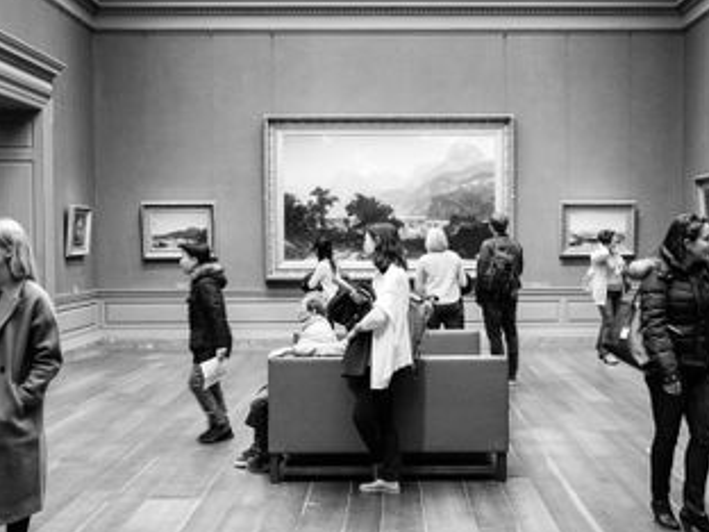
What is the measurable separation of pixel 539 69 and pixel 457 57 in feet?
4.60

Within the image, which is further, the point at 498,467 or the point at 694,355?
the point at 498,467

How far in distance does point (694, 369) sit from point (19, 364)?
3834 millimetres

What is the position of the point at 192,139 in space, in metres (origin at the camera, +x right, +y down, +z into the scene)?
(-2.76, -2.13, 18.30)

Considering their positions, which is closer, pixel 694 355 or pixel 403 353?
pixel 694 355

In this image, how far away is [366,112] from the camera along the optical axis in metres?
18.3

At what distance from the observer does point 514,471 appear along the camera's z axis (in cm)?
830

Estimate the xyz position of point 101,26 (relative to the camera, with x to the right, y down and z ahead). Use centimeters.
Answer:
(-425, -401, 1822)

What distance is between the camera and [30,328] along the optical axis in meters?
5.34

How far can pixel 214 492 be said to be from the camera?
25.3ft

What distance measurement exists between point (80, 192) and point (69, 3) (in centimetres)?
293

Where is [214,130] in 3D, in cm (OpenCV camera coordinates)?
(-237, -228, 1829)

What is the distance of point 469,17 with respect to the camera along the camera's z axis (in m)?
18.2

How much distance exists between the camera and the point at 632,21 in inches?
715

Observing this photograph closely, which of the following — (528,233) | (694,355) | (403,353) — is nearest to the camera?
(694,355)

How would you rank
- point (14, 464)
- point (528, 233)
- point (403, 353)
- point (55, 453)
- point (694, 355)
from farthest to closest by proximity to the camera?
point (528, 233) → point (55, 453) → point (403, 353) → point (694, 355) → point (14, 464)

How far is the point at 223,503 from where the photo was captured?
7363mm

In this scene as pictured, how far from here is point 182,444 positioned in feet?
31.4

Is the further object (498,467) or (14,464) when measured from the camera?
(498,467)

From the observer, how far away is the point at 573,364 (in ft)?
51.1

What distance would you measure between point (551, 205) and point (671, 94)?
2.78m

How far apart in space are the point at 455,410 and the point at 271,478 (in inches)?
59.1

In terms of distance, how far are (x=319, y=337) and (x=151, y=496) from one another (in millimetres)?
1851
